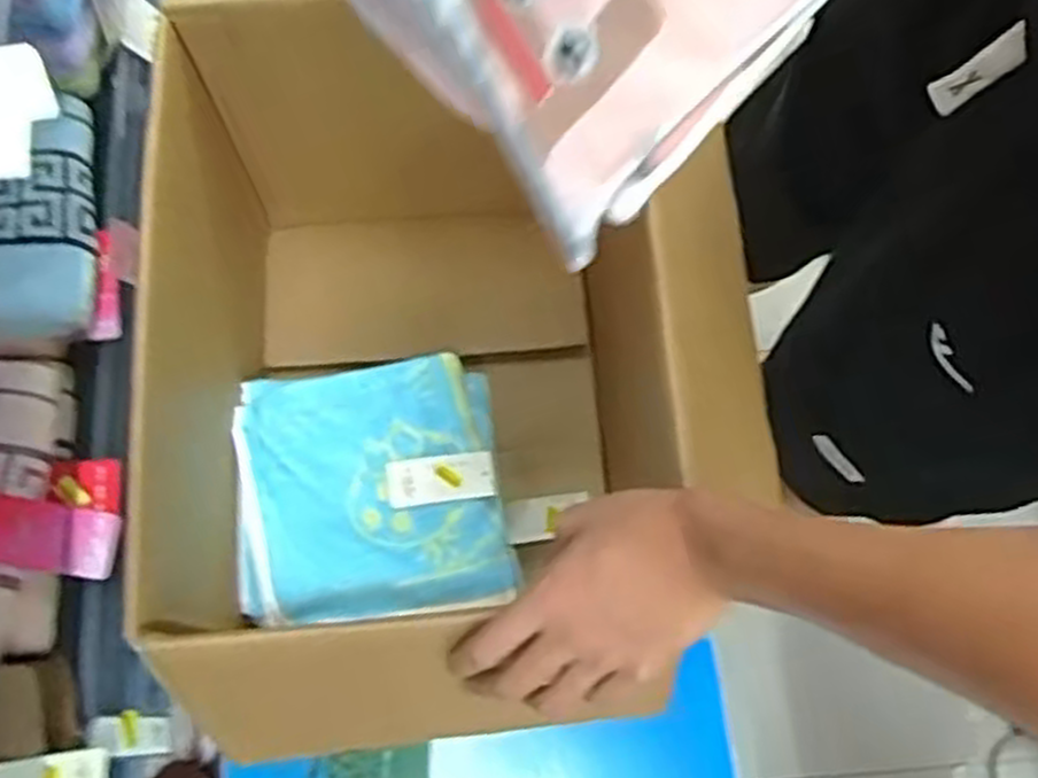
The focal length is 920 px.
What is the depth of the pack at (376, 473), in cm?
70.9
